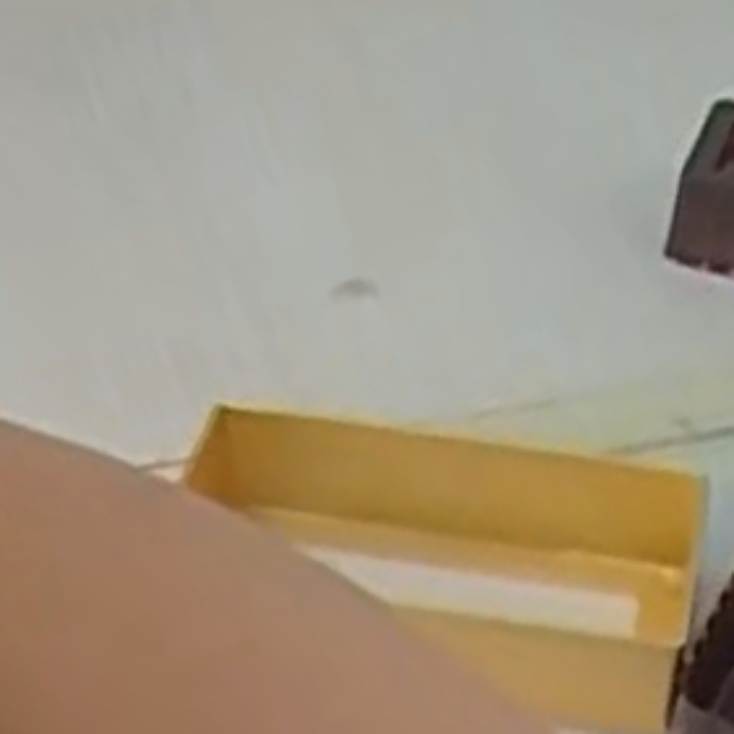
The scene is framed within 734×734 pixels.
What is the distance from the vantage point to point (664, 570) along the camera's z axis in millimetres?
438

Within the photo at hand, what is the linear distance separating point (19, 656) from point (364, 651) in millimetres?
45

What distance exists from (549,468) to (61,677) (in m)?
0.200

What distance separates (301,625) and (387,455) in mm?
193

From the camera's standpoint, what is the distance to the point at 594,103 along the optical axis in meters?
1.260

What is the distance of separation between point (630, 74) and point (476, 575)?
895 millimetres

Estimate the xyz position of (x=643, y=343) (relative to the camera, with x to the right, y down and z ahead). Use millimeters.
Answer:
(79, -7, 541)

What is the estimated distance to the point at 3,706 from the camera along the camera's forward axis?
0.818ft

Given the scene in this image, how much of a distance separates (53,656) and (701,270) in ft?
1.069

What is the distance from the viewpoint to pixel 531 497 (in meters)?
0.436

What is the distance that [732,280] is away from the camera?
0.534 m

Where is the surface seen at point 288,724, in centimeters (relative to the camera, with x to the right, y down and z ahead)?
(-1.0, 4.6, 24.6)

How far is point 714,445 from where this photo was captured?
47.8cm

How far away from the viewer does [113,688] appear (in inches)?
9.71

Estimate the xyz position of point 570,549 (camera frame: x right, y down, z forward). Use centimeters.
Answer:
(4.8, 4.3, 44.2)

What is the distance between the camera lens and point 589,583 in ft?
1.450

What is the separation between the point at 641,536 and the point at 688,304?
4.78 inches

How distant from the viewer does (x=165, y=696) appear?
0.808ft
